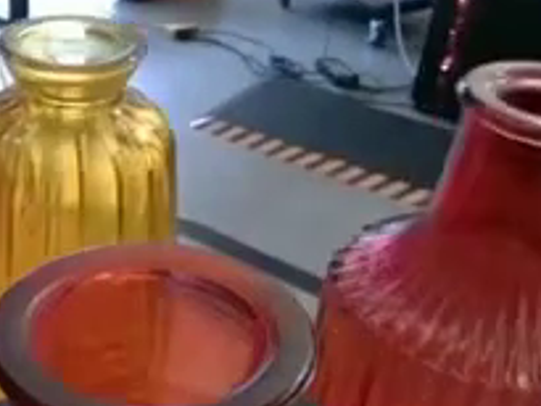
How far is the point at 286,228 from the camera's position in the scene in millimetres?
2275

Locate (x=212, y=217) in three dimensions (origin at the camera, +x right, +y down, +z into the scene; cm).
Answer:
(-15.8, 3.9, 226.6)

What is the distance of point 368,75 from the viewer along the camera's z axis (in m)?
3.197

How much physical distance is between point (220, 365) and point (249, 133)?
2629 millimetres

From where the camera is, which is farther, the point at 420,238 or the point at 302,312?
the point at 420,238

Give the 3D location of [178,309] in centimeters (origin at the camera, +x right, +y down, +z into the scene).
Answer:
(-1.2, 1.3, 10.8)

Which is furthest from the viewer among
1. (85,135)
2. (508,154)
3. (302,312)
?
(85,135)

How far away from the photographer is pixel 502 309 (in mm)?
158

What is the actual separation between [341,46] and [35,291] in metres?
3.394

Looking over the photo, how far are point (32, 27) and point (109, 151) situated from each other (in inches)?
1.53

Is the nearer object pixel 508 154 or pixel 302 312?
pixel 302 312

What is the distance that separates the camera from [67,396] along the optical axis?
3.28 inches

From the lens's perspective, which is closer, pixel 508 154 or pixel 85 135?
pixel 508 154

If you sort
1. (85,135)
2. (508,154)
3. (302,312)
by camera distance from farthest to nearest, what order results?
(85,135)
(508,154)
(302,312)

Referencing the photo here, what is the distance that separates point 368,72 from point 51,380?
3187 millimetres

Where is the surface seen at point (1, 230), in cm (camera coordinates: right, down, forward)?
(-6.6, 0.6, 20.5)

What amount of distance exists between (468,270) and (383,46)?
337.8cm

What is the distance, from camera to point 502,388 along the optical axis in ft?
0.506

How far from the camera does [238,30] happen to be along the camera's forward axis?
3476 mm

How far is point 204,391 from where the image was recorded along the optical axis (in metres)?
0.104

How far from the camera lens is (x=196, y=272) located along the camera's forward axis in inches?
4.22

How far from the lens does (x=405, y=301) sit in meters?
0.162
